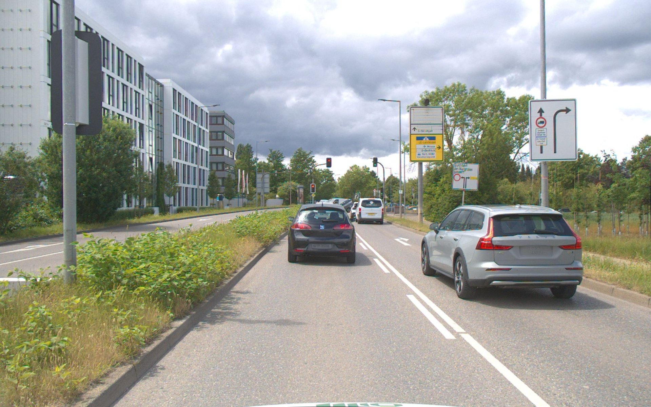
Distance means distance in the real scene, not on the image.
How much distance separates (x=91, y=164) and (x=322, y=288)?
2353 centimetres

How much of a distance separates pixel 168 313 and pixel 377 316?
2774 mm

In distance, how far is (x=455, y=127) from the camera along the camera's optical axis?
166 feet

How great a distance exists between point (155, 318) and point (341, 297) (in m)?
3.61

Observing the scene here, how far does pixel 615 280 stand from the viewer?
31.6 feet

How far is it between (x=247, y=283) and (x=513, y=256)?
192 inches

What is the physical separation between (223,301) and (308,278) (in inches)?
117

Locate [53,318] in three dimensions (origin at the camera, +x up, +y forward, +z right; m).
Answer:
(-1.08, 5.25, -2.67)

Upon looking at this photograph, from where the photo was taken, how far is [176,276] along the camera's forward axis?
6644mm

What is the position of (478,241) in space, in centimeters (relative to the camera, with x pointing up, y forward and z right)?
(-59, 823, 223)

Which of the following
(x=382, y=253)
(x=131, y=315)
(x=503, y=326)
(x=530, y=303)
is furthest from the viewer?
(x=382, y=253)

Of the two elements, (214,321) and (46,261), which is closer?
(214,321)

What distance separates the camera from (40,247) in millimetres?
18771

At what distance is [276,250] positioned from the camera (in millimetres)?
16912

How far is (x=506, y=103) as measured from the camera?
182 feet

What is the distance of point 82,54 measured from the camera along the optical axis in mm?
7692

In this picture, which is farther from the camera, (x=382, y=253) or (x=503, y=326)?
(x=382, y=253)

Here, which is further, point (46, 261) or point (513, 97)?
point (513, 97)

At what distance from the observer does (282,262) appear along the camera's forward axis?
13792 millimetres

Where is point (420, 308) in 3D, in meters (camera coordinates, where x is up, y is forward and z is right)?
(-1.51, 8.01, 1.31)

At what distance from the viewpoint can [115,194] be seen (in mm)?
30115

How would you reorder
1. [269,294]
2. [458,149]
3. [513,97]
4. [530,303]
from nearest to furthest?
1. [530,303]
2. [269,294]
3. [458,149]
4. [513,97]

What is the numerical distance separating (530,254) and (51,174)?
2126 centimetres
